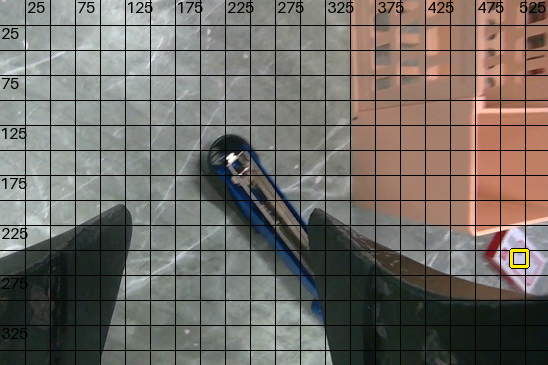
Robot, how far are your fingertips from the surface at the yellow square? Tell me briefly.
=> About 0.325 meters from the surface at the yellow square.
